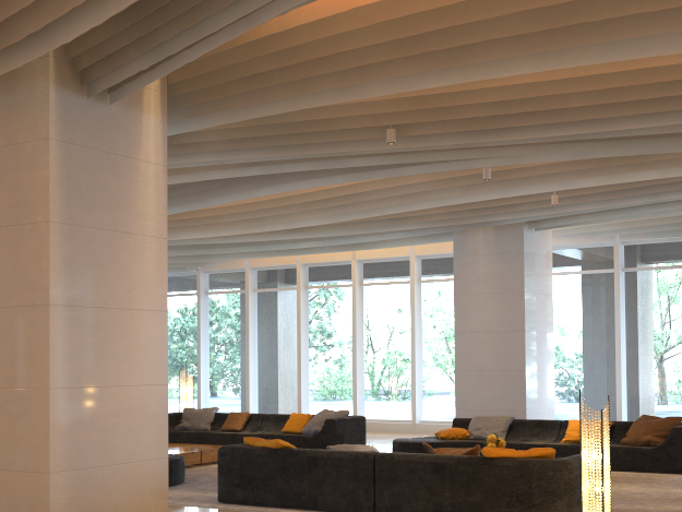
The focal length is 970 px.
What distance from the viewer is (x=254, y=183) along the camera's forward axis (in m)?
12.2

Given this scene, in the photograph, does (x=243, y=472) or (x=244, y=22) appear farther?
(x=243, y=472)

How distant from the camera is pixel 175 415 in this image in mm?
16438

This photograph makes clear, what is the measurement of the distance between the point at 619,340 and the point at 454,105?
9099 millimetres

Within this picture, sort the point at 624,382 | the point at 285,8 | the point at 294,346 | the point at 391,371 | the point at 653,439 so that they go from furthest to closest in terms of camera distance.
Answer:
the point at 294,346 > the point at 391,371 > the point at 624,382 > the point at 653,439 > the point at 285,8

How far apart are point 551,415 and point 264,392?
7394mm

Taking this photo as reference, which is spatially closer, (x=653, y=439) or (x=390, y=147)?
(x=390, y=147)

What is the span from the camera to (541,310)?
15680 mm

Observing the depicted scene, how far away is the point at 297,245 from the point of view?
17841mm

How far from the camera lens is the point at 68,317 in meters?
7.53

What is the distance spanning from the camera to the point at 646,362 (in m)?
16.6

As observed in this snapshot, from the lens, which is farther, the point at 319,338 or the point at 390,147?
the point at 319,338

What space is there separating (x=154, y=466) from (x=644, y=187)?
7.58 metres

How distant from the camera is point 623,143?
9.54 m

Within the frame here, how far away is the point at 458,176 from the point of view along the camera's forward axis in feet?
40.9

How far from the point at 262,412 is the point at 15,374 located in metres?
13.8

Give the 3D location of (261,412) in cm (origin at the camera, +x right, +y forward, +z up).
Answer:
(-173, 2108, -340)

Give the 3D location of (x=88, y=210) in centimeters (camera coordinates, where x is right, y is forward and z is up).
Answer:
(-196, 779, 35)

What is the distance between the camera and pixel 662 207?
13.4 meters

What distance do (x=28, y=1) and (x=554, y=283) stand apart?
1291 cm

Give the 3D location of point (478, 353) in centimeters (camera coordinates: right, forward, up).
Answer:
(222, 1545, -157)

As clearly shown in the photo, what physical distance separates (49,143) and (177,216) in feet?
27.8

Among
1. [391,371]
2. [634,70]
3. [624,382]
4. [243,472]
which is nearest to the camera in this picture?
[634,70]
